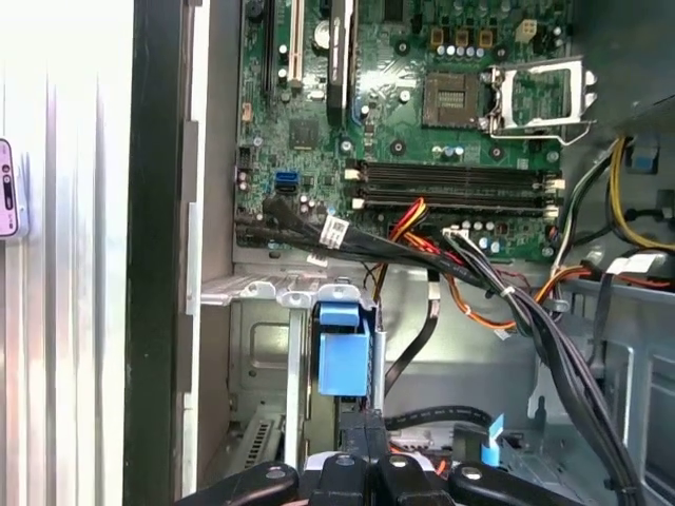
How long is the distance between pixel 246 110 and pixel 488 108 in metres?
0.181

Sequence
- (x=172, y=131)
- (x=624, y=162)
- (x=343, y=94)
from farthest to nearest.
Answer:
(x=624, y=162)
(x=343, y=94)
(x=172, y=131)

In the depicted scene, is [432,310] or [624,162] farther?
[624,162]

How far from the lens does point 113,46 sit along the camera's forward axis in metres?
0.324

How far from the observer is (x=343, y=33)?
0.794 feet

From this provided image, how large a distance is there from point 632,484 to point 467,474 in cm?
16.4

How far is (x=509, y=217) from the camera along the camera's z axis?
1.036 ft

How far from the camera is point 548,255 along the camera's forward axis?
0.316m

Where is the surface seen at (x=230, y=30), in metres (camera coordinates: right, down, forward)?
(-0.072, -0.156, 0.284)

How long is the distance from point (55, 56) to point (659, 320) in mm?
445

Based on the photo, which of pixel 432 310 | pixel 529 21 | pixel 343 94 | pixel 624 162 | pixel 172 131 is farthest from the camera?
pixel 624 162

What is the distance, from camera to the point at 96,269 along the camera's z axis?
0.332 meters

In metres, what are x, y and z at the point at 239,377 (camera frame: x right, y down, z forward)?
(-0.075, 0.095, 0.330)

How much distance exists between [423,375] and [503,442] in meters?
0.079

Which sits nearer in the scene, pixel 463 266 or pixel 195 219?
pixel 195 219

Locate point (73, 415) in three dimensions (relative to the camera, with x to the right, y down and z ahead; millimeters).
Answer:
(-213, 129, 337)

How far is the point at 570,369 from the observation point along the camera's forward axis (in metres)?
0.226

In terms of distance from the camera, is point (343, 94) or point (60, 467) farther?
point (60, 467)

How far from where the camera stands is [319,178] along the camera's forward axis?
313 mm

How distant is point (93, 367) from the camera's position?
0.335 meters

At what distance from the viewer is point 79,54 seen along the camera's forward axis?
323 millimetres

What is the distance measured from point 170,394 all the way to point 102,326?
213mm

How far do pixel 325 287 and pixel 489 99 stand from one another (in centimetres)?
22.5
